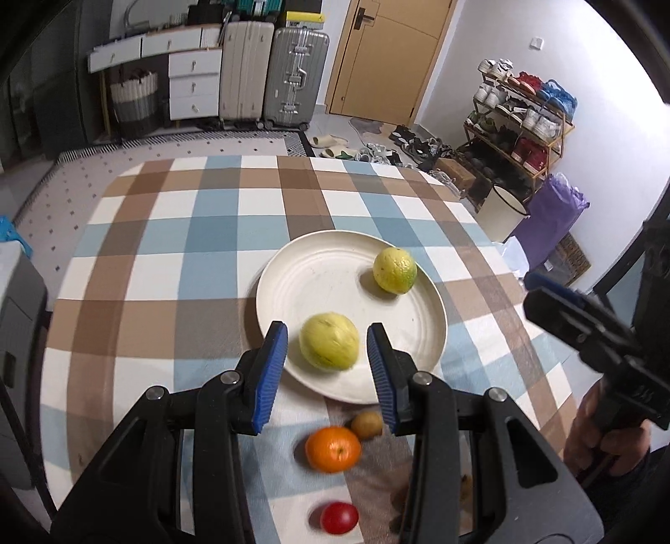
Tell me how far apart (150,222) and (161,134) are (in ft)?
5.106

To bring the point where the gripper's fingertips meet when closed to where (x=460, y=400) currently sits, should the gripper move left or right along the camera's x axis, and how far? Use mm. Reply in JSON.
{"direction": "right", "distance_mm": 44}

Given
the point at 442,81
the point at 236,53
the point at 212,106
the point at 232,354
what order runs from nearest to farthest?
the point at 232,354
the point at 236,53
the point at 212,106
the point at 442,81

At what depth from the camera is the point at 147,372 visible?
17.0 cm

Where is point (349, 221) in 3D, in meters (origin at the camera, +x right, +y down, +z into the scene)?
(0.031, -0.058, 0.365)

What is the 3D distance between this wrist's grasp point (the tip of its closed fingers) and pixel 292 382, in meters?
0.106

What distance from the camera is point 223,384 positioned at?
73 millimetres

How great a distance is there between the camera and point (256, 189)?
36.7 centimetres

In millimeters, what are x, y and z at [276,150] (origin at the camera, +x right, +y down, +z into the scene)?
(-297, -634, 1350)

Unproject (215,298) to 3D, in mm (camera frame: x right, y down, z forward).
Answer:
(-113, 36, 239)

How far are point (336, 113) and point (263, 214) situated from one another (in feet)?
6.935

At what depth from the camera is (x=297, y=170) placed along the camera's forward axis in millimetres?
427

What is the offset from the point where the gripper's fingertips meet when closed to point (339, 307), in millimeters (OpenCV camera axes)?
(12, 12, 130)

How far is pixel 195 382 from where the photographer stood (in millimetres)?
181

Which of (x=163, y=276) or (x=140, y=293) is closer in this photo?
(x=140, y=293)

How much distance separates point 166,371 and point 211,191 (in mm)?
263

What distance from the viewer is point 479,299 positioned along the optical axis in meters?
0.322

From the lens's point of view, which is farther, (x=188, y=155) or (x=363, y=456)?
(x=188, y=155)

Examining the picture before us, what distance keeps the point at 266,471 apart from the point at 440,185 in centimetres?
59.8

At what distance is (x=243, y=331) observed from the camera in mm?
224

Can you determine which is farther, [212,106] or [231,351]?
[212,106]

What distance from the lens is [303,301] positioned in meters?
0.256

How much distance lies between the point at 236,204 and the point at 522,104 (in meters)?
1.652

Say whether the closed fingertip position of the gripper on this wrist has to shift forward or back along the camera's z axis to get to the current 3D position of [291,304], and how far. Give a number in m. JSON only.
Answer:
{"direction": "forward", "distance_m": 0.118}

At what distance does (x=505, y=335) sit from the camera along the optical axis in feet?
0.944

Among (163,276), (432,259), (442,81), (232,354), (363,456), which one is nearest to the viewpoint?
(363,456)

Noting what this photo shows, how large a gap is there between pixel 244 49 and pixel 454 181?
149.1 cm
